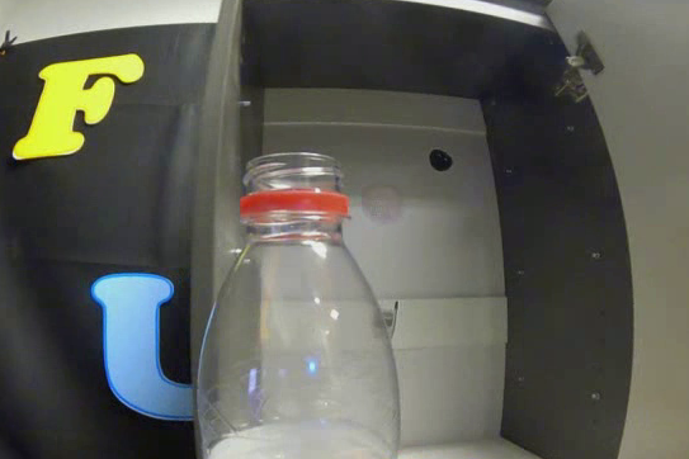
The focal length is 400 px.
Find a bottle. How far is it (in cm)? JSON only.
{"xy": [301, 417], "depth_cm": 9.5}
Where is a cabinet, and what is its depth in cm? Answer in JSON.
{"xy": [402, 240], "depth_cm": 56.5}
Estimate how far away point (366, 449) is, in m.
0.098
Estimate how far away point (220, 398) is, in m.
0.102
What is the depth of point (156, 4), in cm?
80.9
